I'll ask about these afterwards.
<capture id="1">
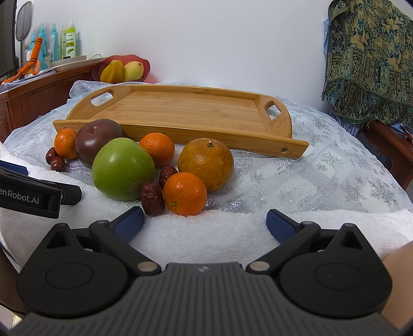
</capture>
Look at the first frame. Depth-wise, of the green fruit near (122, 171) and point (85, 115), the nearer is the green fruit near (122, 171).
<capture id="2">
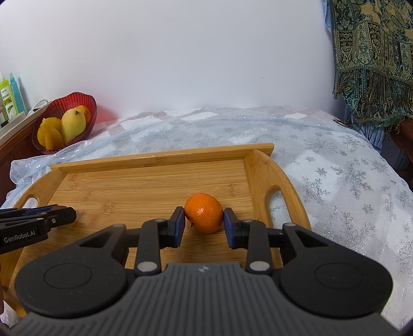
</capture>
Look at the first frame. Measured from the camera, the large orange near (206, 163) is 162 millimetres away.
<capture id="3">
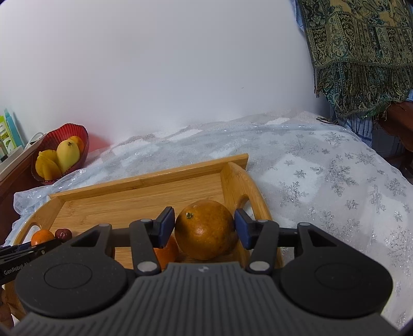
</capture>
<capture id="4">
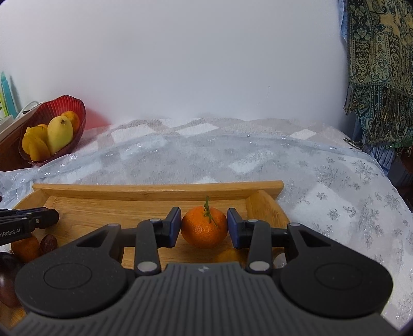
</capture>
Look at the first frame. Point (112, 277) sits 47 millimetres from the camera.
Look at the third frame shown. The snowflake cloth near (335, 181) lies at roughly 216 millimetres from the camera.
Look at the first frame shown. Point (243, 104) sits 389 millimetres from the camera.
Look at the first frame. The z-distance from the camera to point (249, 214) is 158 millimetres.
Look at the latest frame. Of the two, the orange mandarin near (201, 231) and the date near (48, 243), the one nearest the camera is the orange mandarin.
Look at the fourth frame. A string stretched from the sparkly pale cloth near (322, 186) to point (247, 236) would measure 196 millimetres.
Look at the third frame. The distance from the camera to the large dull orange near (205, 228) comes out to 120 millimetres.
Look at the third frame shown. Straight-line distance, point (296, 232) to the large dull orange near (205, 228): 58 millimetres.
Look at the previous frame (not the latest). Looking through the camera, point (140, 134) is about 591 millimetres away.
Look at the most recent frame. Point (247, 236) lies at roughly 96 millimetres from the camera.
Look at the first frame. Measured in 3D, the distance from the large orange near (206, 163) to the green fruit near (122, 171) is 70 millimetres.
